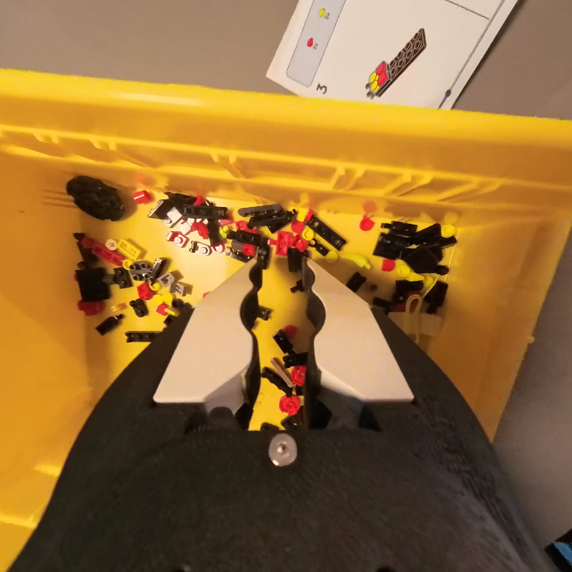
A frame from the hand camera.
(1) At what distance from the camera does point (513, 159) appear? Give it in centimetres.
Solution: 6.7 centimetres
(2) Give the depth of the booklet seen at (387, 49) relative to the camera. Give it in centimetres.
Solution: 13.6 centimetres
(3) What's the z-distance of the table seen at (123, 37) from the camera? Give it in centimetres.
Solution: 15.1 centimetres
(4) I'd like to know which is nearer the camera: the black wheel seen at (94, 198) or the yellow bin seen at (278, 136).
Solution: The yellow bin
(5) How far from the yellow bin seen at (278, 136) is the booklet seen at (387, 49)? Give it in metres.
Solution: 0.126 metres
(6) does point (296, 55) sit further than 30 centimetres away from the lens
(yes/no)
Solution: No
